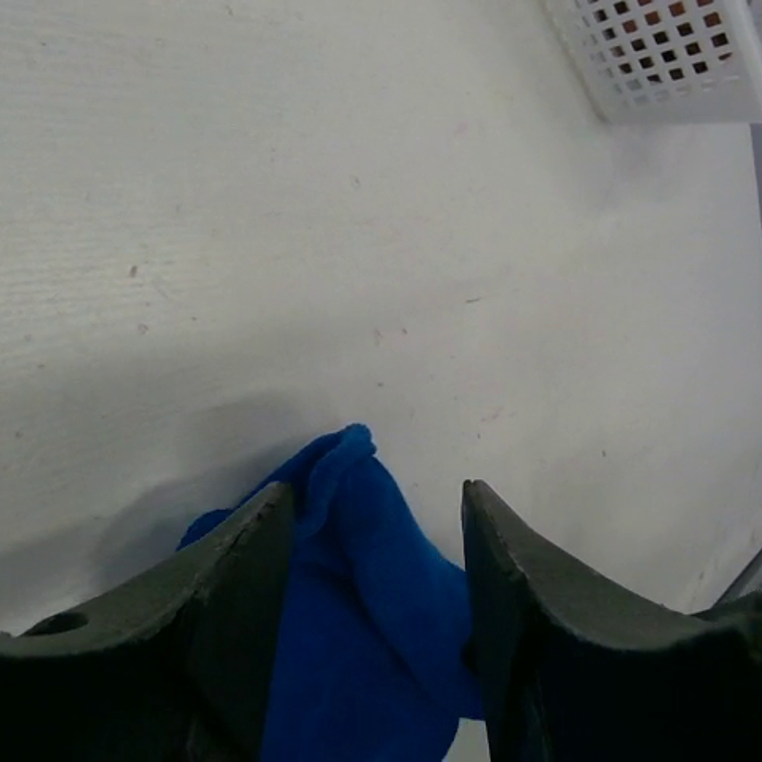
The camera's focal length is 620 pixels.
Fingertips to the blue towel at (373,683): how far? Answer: Roughly 12.5 cm.
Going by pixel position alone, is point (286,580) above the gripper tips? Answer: No.
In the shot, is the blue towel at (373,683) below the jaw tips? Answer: Yes.
